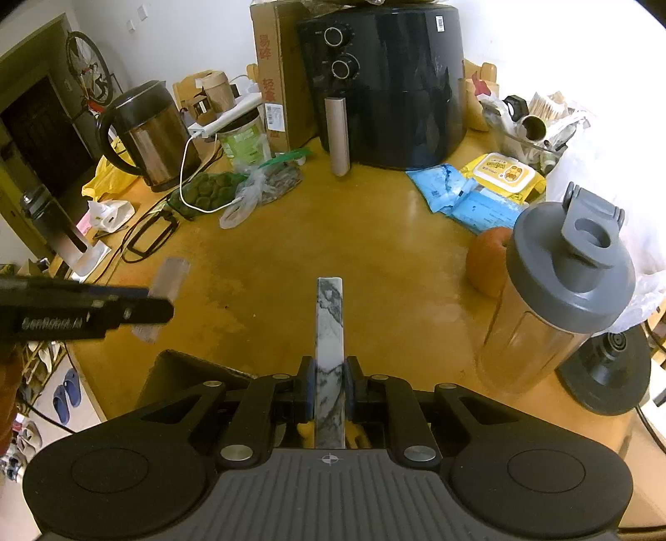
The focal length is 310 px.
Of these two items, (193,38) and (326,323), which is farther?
(193,38)

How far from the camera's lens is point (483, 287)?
0.311 metres

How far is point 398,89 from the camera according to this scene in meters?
0.377

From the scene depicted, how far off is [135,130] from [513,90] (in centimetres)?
83.4

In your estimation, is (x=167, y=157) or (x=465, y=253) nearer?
(x=465, y=253)

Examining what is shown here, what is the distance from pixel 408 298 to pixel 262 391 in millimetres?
284

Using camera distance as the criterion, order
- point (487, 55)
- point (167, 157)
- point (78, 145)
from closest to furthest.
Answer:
1. point (487, 55)
2. point (167, 157)
3. point (78, 145)

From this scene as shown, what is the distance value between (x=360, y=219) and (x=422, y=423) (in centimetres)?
39.7

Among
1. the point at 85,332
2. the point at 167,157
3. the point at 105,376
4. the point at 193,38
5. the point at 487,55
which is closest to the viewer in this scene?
the point at 85,332

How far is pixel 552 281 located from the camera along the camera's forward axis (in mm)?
131

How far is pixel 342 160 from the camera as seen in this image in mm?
452

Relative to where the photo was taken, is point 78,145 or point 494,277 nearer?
point 494,277

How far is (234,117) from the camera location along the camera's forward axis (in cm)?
50.8

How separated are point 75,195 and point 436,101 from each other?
3685mm

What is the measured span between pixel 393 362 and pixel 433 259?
144 millimetres

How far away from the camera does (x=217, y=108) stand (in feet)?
1.591

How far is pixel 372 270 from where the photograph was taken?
381 mm

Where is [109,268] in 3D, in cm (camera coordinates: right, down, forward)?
(-44.6, -4.3, 51.9)

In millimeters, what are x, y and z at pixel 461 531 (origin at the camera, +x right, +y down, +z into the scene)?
(21, 38, 35)

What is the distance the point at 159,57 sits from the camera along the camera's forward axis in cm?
113.8

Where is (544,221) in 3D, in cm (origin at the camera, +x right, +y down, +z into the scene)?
(12.5, -4.0, 14.7)

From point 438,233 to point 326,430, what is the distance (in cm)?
34.2

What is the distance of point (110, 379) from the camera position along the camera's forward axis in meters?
0.358
